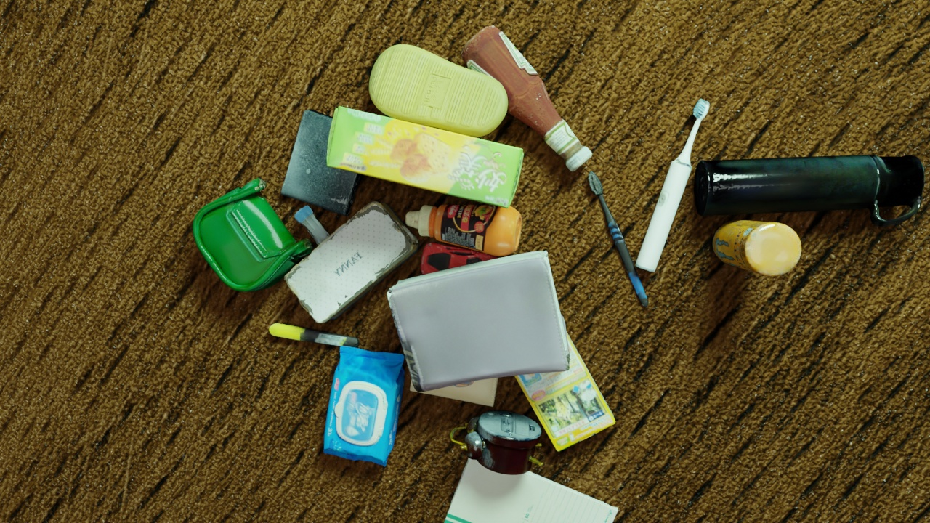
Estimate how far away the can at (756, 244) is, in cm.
77.3
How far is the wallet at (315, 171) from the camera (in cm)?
88.4
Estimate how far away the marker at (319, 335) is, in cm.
91.1
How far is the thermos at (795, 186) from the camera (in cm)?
79.2
